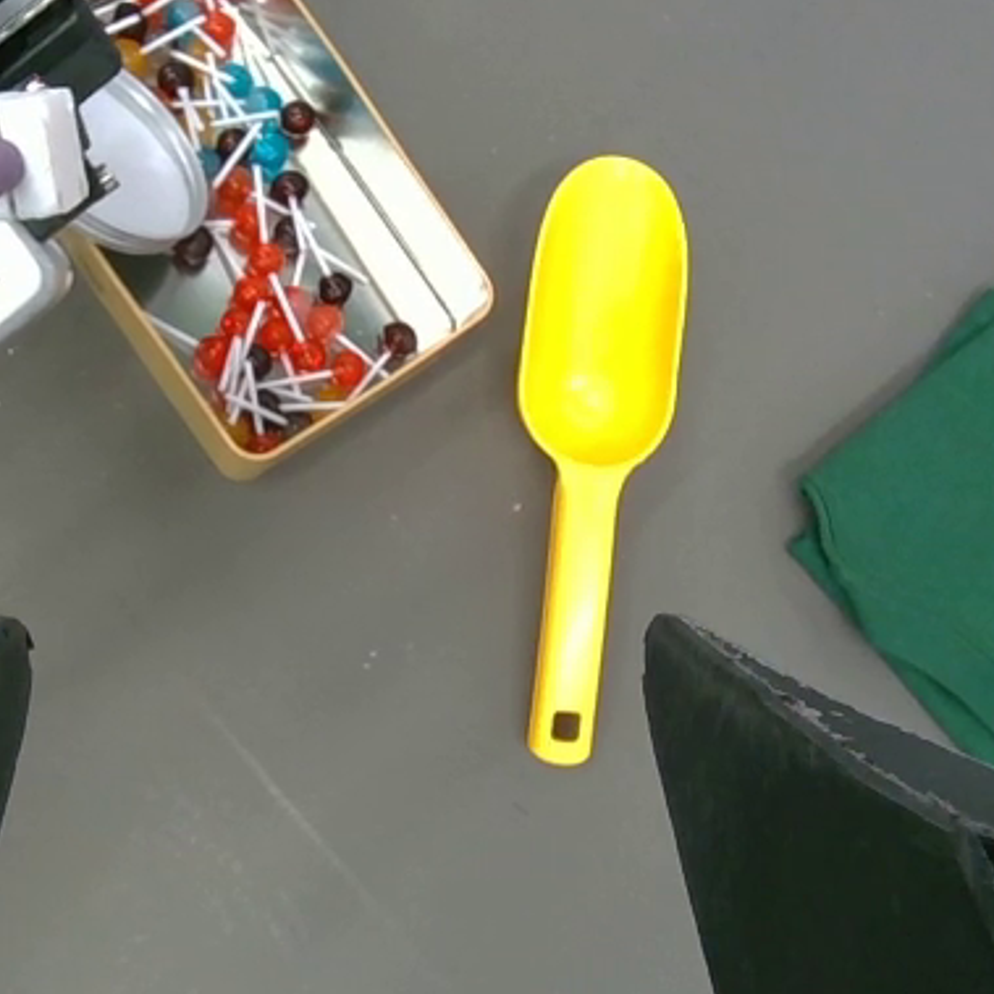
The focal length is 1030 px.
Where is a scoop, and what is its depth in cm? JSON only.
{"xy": [599, 365], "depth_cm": 39.1}
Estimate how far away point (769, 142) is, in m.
0.470
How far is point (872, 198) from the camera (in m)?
0.479
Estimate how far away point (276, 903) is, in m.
0.376
